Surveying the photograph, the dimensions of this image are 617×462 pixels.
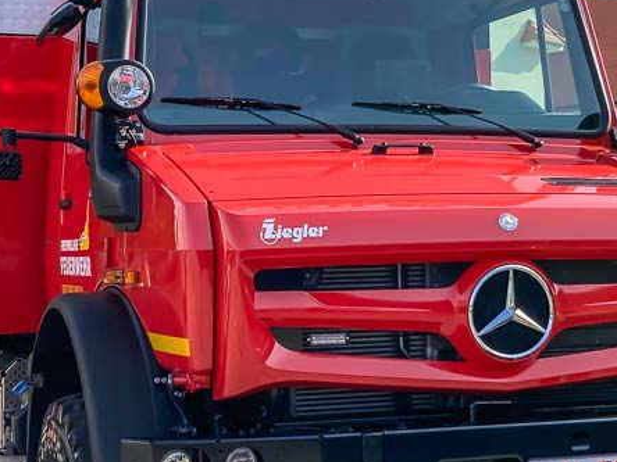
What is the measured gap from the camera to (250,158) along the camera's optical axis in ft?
14.2

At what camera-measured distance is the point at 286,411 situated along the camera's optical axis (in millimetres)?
3886

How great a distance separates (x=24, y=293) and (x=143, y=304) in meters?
2.25

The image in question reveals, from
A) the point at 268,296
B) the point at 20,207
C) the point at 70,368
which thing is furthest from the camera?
the point at 20,207

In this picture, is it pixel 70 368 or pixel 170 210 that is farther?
pixel 70 368

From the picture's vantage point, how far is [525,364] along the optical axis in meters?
3.93

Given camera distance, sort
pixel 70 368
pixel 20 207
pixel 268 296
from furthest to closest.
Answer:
pixel 20 207, pixel 70 368, pixel 268 296

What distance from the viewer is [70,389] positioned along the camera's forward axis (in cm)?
473

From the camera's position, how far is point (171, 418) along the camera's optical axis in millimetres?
3948

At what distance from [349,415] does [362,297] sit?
0.36 meters

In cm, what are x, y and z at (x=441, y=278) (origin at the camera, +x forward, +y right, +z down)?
(391, 38, 13)

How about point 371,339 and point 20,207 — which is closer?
point 371,339

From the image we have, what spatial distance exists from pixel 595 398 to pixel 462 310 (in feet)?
2.01

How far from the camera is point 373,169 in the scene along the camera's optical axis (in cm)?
428

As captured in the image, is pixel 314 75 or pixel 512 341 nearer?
pixel 512 341

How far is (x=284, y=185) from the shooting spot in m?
4.02

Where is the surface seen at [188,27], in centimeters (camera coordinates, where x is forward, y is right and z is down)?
(479, -42, -71)

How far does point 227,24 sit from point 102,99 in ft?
2.39

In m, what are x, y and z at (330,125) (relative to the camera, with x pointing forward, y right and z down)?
(4.69, 0.07, -0.36)

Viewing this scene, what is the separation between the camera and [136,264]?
4.30m

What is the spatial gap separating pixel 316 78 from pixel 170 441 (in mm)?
1674

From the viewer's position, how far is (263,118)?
4.67 m

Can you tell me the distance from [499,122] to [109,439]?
190cm
